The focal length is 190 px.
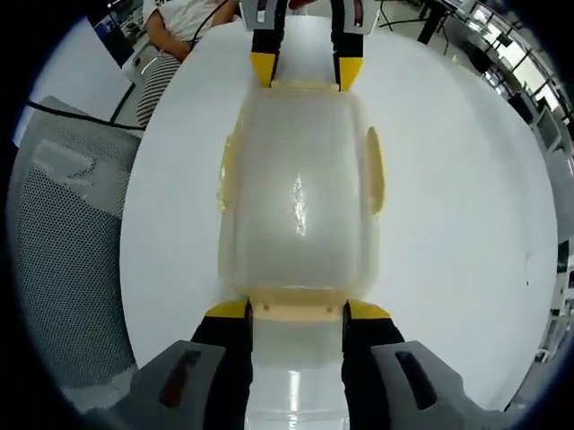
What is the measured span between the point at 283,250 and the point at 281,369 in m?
0.097

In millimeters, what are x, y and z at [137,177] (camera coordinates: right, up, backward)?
(-156, 40, -140)

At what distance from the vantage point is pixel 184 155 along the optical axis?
142 mm

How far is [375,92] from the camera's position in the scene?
155 millimetres

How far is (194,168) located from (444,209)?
222mm

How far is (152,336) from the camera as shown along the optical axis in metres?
0.114

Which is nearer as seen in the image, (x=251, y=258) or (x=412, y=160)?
(x=251, y=258)

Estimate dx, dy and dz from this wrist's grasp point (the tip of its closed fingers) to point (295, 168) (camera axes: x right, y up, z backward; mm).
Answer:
(-10, 90, -3)

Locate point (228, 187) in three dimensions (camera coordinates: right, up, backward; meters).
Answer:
(-0.048, 0.022, -0.133)

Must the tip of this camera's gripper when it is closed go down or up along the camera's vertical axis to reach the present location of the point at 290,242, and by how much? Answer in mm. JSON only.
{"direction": "up", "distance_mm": 40}

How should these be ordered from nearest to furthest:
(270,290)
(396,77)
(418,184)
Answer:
(270,290) → (418,184) → (396,77)

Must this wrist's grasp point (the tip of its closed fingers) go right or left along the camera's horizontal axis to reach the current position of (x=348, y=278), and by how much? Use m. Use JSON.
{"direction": "right", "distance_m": 0.025}

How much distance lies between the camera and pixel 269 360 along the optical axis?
0.372ft

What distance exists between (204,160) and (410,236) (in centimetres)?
17.7

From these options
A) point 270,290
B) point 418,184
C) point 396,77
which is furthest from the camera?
point 396,77

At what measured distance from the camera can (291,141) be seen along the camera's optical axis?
136 mm

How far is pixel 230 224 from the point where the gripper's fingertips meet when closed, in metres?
0.076

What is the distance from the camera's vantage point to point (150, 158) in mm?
143

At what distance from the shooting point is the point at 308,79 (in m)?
0.156

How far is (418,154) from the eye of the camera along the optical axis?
142 mm

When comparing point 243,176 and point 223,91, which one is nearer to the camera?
point 243,176

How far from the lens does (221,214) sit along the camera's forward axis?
0.133 meters

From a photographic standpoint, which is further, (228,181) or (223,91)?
(223,91)

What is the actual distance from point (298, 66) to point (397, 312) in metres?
0.256

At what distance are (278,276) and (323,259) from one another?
0.031m

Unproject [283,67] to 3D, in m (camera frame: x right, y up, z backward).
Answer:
(-0.011, 0.165, -0.161)
